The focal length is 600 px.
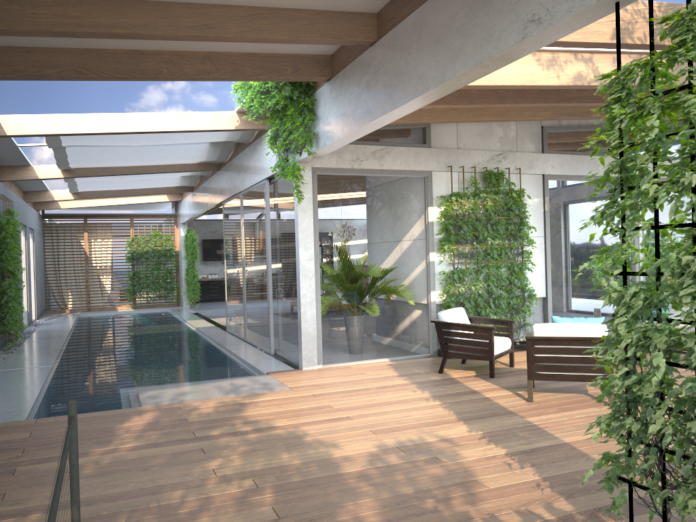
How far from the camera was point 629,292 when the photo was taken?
2928mm

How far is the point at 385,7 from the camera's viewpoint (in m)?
5.35

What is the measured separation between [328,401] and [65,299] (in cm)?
1600

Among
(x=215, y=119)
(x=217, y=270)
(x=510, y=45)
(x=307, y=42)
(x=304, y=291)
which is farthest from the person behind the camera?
(x=217, y=270)

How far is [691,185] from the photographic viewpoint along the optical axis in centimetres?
256

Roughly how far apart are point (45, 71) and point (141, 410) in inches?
131

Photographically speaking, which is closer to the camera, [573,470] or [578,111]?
[573,470]

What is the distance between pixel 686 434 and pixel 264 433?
328cm

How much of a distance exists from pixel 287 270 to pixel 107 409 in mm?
3191

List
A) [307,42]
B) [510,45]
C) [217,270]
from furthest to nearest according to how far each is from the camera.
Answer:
[217,270] → [307,42] → [510,45]

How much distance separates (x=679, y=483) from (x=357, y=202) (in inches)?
233

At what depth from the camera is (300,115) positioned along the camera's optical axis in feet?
23.7

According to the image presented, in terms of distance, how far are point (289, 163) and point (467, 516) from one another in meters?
5.42

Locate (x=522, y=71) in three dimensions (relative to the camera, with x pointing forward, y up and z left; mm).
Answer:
(6464, 2037, -1870)

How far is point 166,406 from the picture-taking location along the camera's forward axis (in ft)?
19.9

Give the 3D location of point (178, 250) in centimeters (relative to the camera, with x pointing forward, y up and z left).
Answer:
(2036, 36, 573)

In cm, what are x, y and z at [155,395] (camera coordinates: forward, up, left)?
(661, -148, 211)

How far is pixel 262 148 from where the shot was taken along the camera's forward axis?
946cm

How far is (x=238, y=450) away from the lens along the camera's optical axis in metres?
4.60

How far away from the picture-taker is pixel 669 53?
2707 millimetres

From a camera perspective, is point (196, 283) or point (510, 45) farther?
point (196, 283)

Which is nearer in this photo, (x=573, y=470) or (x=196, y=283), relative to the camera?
(x=573, y=470)

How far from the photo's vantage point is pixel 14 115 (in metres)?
7.77
